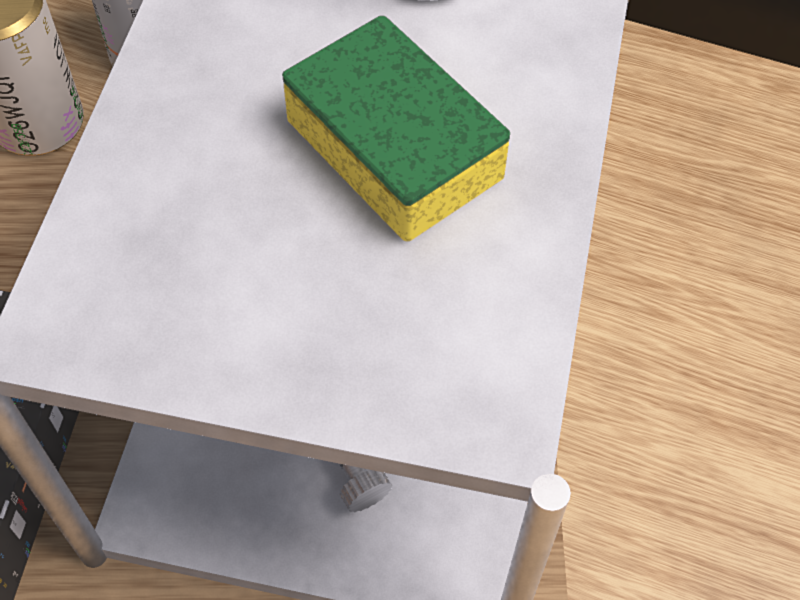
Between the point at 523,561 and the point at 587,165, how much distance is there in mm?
182

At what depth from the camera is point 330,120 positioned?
0.508 meters

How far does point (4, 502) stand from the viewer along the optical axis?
63.3 centimetres

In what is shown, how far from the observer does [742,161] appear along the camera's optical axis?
0.828m

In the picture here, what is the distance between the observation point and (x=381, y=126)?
0.506 metres

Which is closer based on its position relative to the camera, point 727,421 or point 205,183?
point 205,183

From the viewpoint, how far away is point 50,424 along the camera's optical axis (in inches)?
26.68

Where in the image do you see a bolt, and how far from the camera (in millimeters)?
(363, 487), 653 millimeters

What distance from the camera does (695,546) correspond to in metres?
0.682

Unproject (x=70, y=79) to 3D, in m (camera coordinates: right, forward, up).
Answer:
(-0.228, 0.805, 0.153)

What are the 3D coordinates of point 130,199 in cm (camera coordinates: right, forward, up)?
(-12.2, 52.7, 4.6)

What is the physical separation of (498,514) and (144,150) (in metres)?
0.295

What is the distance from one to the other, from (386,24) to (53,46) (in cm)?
32.1

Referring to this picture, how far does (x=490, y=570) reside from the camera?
0.659 metres

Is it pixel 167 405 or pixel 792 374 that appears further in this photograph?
pixel 792 374

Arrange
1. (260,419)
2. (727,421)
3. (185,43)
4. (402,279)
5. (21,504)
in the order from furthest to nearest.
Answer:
(727,421), (21,504), (185,43), (402,279), (260,419)

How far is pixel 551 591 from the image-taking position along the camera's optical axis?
66.8cm

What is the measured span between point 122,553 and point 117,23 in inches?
14.46
